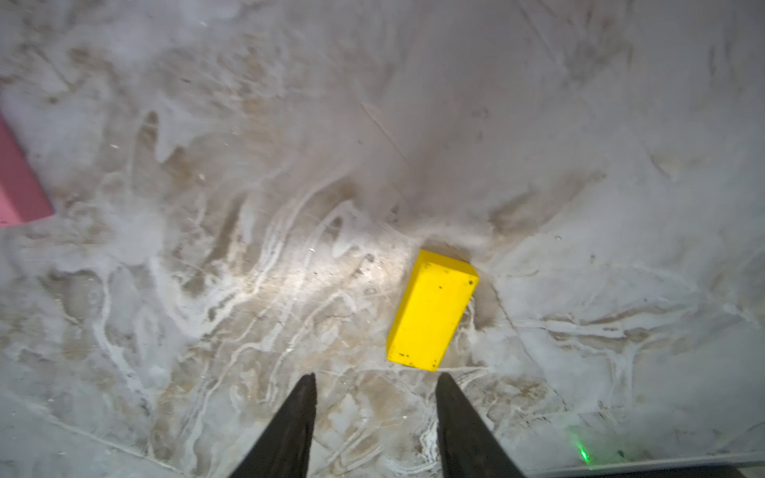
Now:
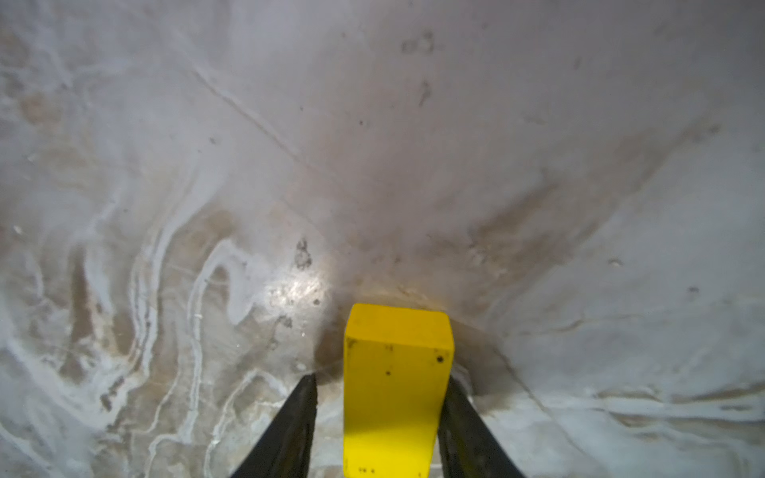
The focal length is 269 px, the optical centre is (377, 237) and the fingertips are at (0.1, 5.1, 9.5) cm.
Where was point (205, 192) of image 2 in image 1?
[344, 170]
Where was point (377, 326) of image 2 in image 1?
[438, 259]
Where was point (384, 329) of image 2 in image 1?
[442, 261]
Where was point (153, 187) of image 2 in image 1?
[312, 162]
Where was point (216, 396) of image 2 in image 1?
[303, 311]
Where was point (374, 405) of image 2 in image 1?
[425, 309]
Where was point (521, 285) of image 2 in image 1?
[510, 246]
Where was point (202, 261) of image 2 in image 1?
[327, 212]
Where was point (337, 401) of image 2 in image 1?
[389, 317]
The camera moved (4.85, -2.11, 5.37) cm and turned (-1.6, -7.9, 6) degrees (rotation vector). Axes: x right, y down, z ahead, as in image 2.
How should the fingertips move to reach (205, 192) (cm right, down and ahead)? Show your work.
Same point in image 1: (344, 170)
Lens distortion: small
Corrected for the turn = (344, 170) rotated by (1.6, 7.9, -6) degrees = (374, 165)
Shift in x = 374 − 205 = 169 px
Pixels from centre = 374 − 377 = -3 px
Depth = (focal length × move right − pixels from centre × move ahead) / shift = (269 × 4.85 − (-3) × 5.37) / 169 = (1304.65 − (-16.11)) / 169 = 1320.76 / 169 = 7.8 cm
Right of the camera = (x − centre x) × depth / focal length = (205 − 377) × 7.8 / 269 = -5.0 cm
Down from the camera = (y − centre y) × depth / focal length = (192 − 237) × 7.8 / 269 = -1.3 cm
From the fingertips = (right, down, depth) − fingertips = (-5.0, -1.3, 7.8) − (0.1, 5.1, 9.5) = (-5.1, -6.4, -1.7) cm
If I closed now, would that point be between the fingertips? no
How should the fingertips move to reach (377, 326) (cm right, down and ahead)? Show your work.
Same point in image 1: (438, 259)
Lens distortion: small
Corrected for the turn = (438, 259) rotated by (1.6, 7.9, -6) degrees = (480, 243)
Shift in x = 480 − 377 = 103 px
Pixels from centre = 480 − 377 = 103 px
Depth = (focal length × move right − pixels from centre × move ahead) / shift = (269 × 4.85 − 103 × 5.37) / 103 = (1304.65 − 553.11) / 103 = 751.54 / 103 = 7.3 cm
Right of the camera = (x − centre x) × depth / focal length = (377 − 377) × 7.3 / 269 = 0.0 cm
Down from the camera = (y − centre y) × depth / focal length = (326 − 237) × 7.3 / 269 = 2.4 cm
From the fingertips = (right, down, depth) − fingertips = (0.0, 2.4, 7.3) − (0.1, 5.1, 9.5) = (-0.1, -2.7, -2.2) cm
If I closed now, would that point be between the fingertips? no
